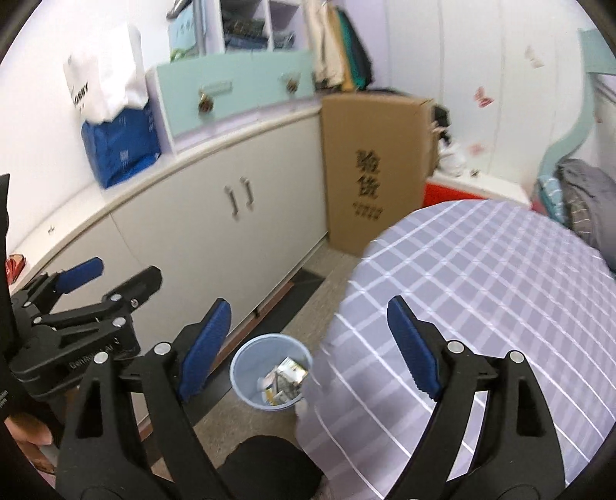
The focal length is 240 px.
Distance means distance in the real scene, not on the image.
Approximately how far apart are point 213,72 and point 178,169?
0.355m

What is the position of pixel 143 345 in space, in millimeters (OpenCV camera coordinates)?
(-512, 337, 544)

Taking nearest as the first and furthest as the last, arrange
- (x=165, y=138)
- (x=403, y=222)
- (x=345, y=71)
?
1. (x=403, y=222)
2. (x=165, y=138)
3. (x=345, y=71)

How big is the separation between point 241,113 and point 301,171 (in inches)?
14.23

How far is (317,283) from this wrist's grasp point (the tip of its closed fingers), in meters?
1.076

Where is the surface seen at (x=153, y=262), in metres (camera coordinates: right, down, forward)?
(-0.421, 0.070, 0.545)

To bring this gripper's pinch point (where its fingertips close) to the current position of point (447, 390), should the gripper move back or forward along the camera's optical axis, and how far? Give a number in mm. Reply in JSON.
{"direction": "back", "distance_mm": 80}

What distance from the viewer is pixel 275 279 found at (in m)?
1.077

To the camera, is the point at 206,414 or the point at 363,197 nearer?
the point at 206,414

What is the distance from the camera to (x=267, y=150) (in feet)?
2.597

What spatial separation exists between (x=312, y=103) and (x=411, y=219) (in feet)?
3.068

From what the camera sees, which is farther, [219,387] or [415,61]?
[415,61]

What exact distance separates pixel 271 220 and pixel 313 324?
0.489 meters

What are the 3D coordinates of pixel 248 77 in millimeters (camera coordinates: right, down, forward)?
(-219, -575, 699)

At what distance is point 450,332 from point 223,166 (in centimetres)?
68.5

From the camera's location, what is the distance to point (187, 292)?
66.8cm

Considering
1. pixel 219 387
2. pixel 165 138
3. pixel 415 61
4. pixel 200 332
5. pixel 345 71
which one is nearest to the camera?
pixel 200 332

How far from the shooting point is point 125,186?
0.468m

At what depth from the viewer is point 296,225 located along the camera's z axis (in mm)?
1088

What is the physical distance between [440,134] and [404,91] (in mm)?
396

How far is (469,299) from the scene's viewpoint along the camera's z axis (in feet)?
0.716

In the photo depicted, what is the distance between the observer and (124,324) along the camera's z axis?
3.06 inches

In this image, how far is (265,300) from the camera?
3.442 ft

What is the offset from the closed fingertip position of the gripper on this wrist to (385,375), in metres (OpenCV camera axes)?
(0.065, 0.084, 0.043)

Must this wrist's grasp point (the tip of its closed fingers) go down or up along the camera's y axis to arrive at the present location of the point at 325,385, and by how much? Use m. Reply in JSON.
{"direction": "down", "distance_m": 0.097}

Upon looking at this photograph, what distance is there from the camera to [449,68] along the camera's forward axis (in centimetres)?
97.3

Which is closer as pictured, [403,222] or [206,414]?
[403,222]
